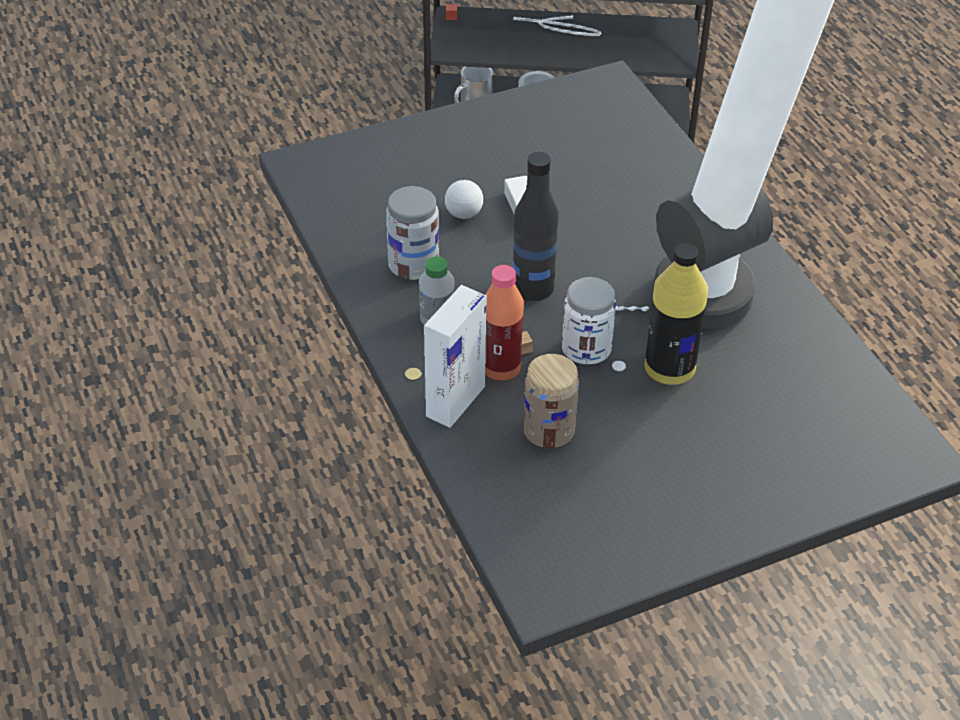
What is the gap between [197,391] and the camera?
322.3 centimetres

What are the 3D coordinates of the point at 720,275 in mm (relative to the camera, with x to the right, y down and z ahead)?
(328, -115, 2104)

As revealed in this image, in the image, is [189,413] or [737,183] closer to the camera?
[737,183]

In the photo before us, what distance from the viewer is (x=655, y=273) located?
7.123ft

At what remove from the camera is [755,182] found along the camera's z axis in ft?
6.454

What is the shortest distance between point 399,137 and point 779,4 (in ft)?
2.759

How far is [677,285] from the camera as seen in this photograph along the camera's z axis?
195.3 centimetres

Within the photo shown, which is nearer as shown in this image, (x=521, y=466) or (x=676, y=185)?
(x=521, y=466)

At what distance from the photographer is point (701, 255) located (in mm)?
2036

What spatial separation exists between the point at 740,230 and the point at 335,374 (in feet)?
4.576

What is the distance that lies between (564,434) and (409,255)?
37.2cm

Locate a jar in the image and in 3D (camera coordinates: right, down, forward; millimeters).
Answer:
(550, 401), at (87, 52, 1915)

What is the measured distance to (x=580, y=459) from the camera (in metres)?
1.973

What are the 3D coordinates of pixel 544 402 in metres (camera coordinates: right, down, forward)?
(0.080, 0.053, 1.918)

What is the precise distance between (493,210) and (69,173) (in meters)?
1.742

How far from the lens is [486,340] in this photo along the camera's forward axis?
2.027 m

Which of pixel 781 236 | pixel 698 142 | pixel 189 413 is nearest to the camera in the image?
pixel 189 413

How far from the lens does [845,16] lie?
13.807ft

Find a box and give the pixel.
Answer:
[455, 355]
